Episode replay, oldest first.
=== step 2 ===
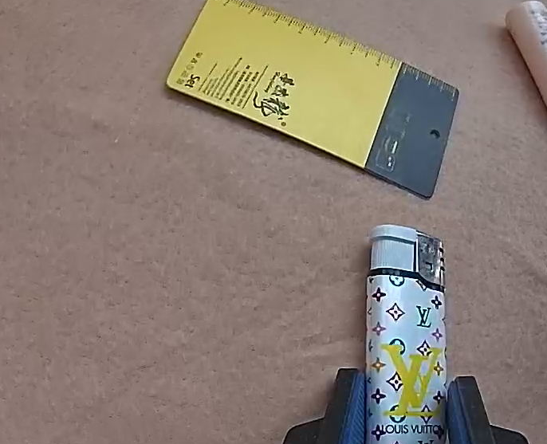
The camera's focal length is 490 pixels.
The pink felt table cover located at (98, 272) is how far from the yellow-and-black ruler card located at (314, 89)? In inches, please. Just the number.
3.3
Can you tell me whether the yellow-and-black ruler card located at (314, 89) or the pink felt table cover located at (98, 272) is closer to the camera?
pink felt table cover
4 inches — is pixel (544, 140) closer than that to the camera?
No
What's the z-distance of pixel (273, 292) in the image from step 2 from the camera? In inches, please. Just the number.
4.9
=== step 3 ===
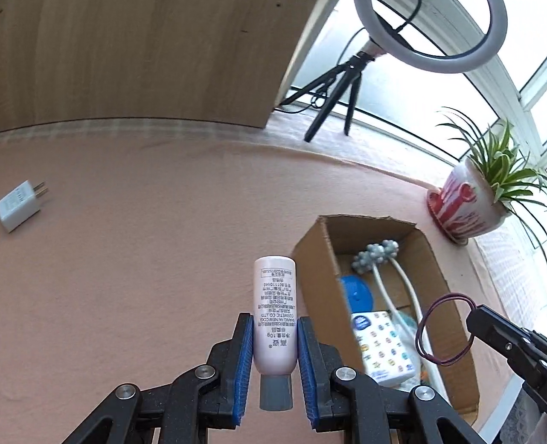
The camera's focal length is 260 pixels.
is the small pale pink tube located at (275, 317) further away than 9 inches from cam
No
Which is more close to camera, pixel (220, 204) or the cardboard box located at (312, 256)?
cardboard box located at (312, 256)
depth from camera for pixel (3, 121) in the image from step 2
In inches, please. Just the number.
5.2
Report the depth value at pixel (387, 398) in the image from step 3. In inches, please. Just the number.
2.3
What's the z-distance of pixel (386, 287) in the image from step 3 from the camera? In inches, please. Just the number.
11.7
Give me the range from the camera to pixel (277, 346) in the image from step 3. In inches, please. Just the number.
3.8
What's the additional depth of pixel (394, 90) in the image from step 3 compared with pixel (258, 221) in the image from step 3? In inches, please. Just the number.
11.1
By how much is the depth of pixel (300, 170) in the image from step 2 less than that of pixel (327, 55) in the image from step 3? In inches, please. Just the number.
13.0
